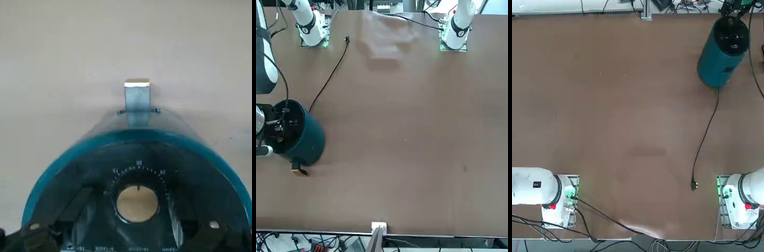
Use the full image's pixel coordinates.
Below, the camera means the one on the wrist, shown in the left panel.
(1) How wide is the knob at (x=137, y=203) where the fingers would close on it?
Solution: approx. 1.2in
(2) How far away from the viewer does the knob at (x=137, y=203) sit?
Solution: approx. 5.9in
